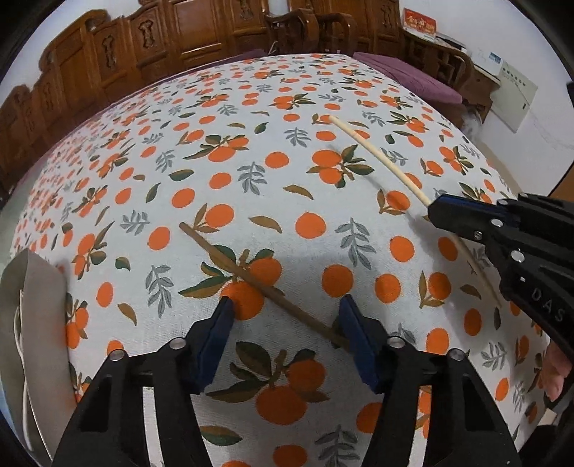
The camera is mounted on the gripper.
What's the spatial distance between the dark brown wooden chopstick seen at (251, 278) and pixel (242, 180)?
8.5 cm
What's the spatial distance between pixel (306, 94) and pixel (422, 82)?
73.2 cm
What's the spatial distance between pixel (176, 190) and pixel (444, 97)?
102.1 cm
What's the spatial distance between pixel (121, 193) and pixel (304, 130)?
20.6 cm
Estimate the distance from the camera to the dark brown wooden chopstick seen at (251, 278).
13.6 cm
